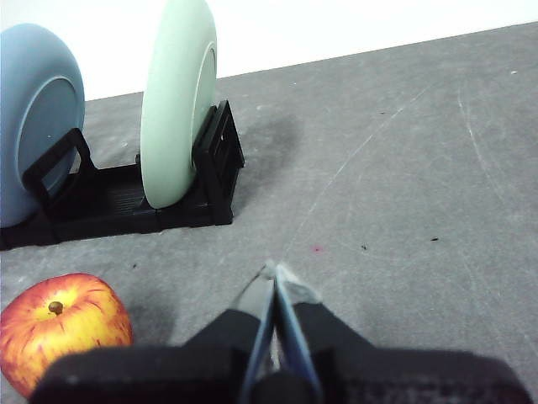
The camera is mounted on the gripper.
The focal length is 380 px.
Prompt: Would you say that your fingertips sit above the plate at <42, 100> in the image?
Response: No.

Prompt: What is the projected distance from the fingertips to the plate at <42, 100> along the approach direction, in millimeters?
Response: About 242 mm along the axis.

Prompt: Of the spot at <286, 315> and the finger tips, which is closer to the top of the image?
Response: The finger tips are nearer the top of the image than the spot at <286, 315>.

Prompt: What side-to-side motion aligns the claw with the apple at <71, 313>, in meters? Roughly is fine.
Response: Probably 0.11 m left.

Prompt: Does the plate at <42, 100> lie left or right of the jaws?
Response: Left, that's it.

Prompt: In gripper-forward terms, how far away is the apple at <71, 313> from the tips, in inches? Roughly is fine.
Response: About 2 in, forward only.

